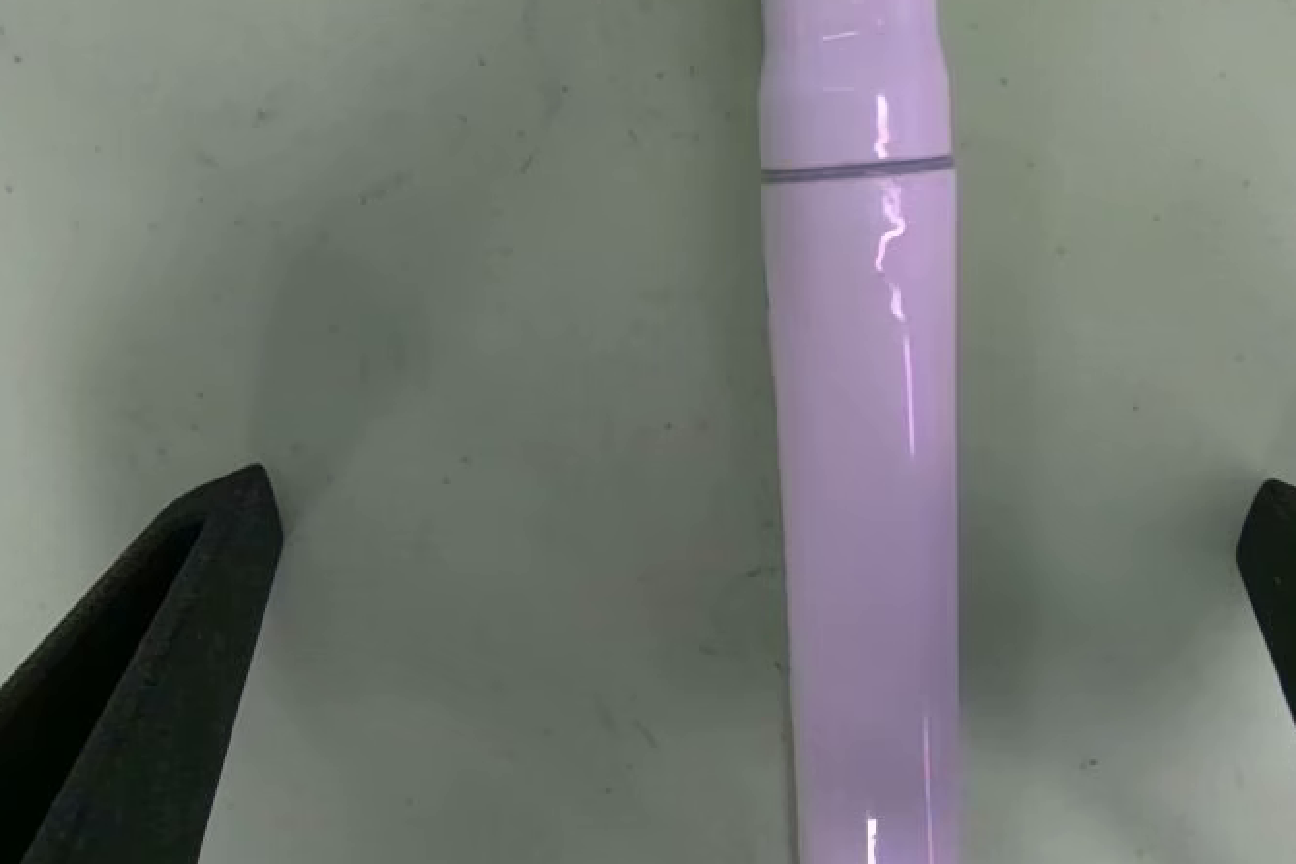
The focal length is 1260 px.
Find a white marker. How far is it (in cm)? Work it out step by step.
Position in the image: (863, 655)
Edges: (782, 566), (957, 563)
Apparent span = sqrt((957 - 782)**2 + (566 - 563)**2) = 175 px
Actual span ~ 1.5 cm
Distance = focal length * actual span / apparent span = 1260 * 1.5 / 175 = 10.8 cm
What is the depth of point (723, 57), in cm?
10.4
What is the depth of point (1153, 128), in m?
0.107
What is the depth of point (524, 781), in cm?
12.7
